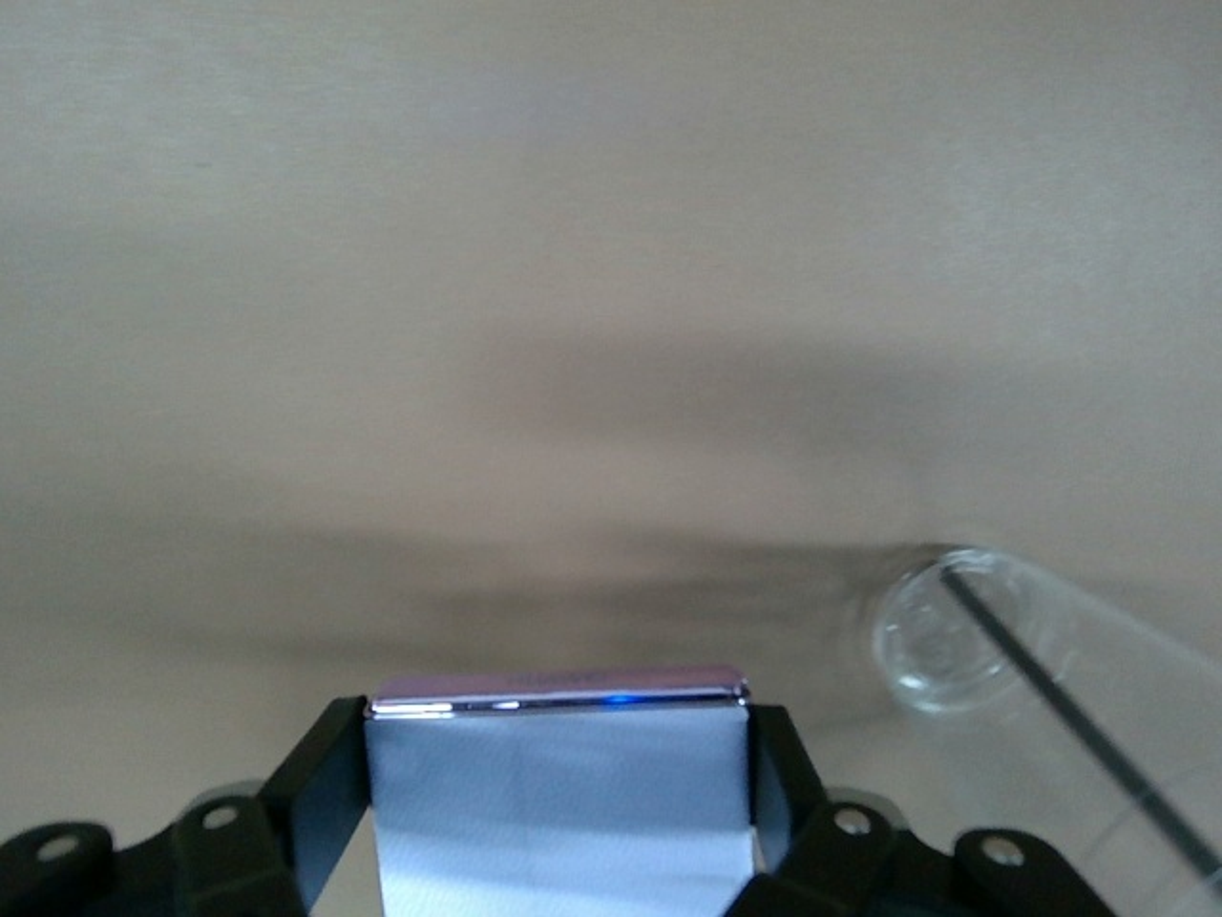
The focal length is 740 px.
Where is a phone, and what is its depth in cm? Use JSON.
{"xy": [558, 791], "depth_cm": 13.8}
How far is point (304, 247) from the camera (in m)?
0.203
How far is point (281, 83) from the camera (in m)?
0.191
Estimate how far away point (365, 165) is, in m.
0.199
